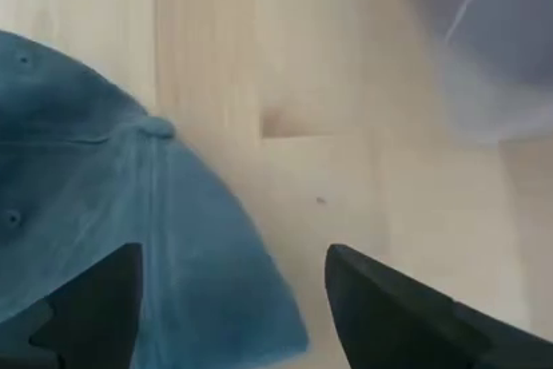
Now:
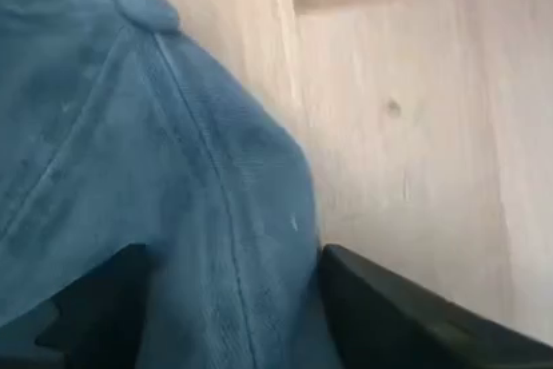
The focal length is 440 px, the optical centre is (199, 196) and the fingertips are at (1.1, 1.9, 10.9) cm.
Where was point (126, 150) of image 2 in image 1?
[133, 212]
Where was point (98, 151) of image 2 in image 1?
[116, 214]
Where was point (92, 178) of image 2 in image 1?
[110, 231]
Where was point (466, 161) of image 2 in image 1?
[368, 237]
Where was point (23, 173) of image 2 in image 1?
[71, 230]
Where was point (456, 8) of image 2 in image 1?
[364, 142]
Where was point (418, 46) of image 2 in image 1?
[339, 163]
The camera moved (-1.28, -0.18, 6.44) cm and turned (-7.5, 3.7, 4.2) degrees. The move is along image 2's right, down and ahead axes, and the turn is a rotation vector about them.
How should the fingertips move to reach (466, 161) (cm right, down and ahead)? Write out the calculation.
In image 1: (368, 237)
Lens distortion: small
Without the rotation = (368, 237) rotated by (7.5, -3.7, -4.2) degrees = (336, 168)
Shift in x = 336 - 466 = -130 px
Pixels from centre = 336 - 199 = 137 px
Depth = (focal length * move right - pixels from centre * move ahead) / shift = (440 * (-1.28) - 137 * 6.44) / (-130) = (-563.2 - 882.28) / (-130) = -1445.48 / (-130) = 11.1 cm
Right of the camera = (x - centre x) * depth / focal length = (466 - 199) * 11.1 / 440 = 6.7 cm
Down from the camera = (y - centre y) * depth / focal length = (161 - 196) * 11.1 / 440 = -0.9 cm
From the fingertips = (right, down, depth) - fingertips = (6.7, -0.9, 11.1) - (1.1, 1.9, 10.9) = (5.6, -2.8, 0.2) cm
Would closing now pinch that exact spot? no
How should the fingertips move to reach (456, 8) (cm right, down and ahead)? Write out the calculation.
In image 1: (364, 142)
Lens distortion: small
Without the rotation = (364, 142) rotated by (7.5, -3.7, -4.2) degrees = (330, 73)
Shift in x = 330 - 456 = -126 px
Pixels from centre = 330 - 199 = 131 px
Depth = (focal length * move right - pixels from centre * move ahead) / shift = (440 * (-1.28) - 131 * 6.44) / (-126) = (-563.2 - 843.64) / (-126) = -1406.84 / (-126) = 11.2 cm
Right of the camera = (x - centre x) * depth / focal length = (456 - 199) * 11.2 / 440 = 6.5 cm
Down from the camera = (y - centre y) * depth / focal length = (8 - 196) * 11.2 / 440 = -4.8 cm
From the fingertips = (right, down, depth) - fingertips = (6.5, -4.8, 11.2) - (1.1, 1.9, 10.9) = (5.4, -6.7, 0.3) cm
Would closing now pinch that exact spot? no
